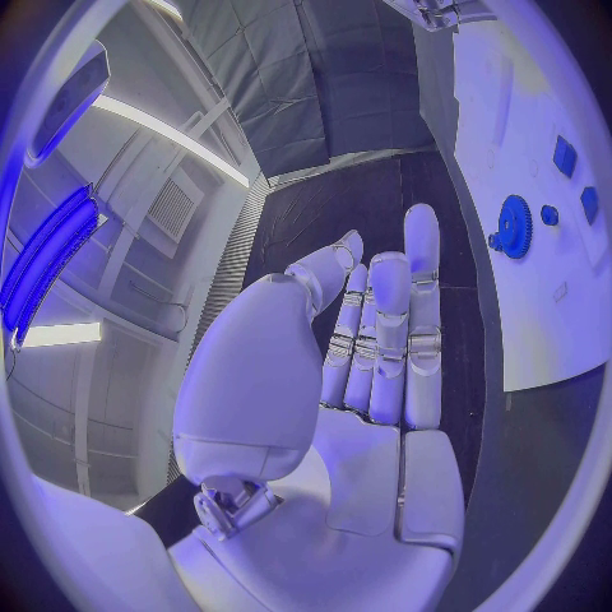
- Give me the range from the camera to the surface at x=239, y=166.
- It's 2.380 metres away.
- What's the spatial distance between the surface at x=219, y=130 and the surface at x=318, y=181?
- It's about 2.204 metres.
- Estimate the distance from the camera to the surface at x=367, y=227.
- The surface at x=367, y=227 sits about 0.885 metres away.
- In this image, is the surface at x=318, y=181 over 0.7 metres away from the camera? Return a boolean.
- true
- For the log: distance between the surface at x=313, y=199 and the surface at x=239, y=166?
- About 2.065 metres.
